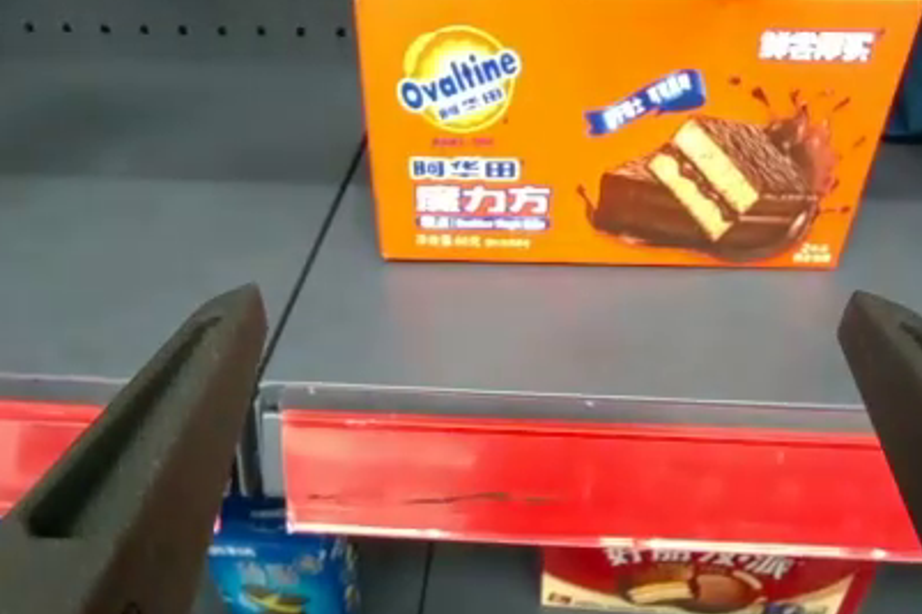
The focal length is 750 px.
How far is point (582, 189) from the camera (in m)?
0.280
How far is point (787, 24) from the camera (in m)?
0.244
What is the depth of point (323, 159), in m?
0.366
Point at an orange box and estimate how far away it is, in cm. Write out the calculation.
Pixel: (628, 106)
Endpoints: (366, 106), (886, 116)
Span in pixels = √((886 − 366)² + (116 − 106)²) = 520 px
Real span ≈ 18.2 cm
Depth = focal length × real span / span in pixels = 750 × 18.2 / 520 = 26.2 cm
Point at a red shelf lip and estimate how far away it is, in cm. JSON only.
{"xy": [394, 474], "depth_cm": 24.3}
